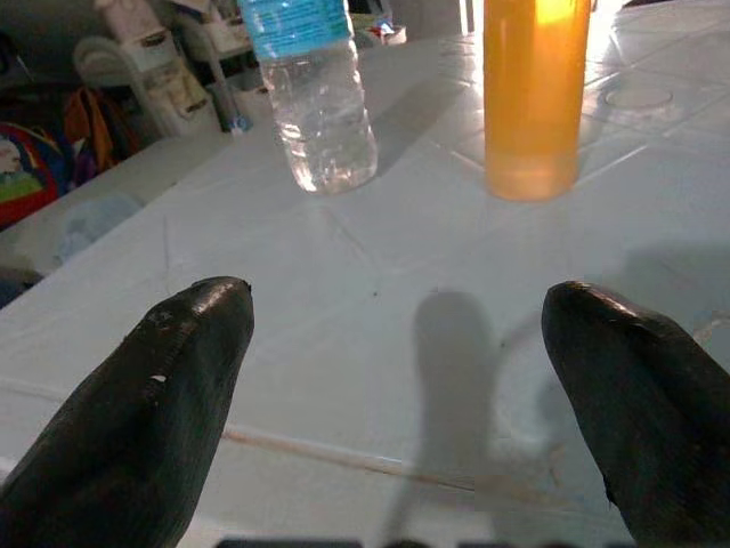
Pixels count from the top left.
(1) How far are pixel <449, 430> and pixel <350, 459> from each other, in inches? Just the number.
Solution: 1.4
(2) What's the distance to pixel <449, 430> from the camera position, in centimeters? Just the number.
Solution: 16.3
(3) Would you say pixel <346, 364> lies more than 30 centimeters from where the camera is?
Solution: no
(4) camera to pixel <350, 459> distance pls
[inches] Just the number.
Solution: 6.4
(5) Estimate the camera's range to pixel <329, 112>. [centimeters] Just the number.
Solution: 30.2
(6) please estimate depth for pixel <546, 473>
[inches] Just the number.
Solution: 5.7
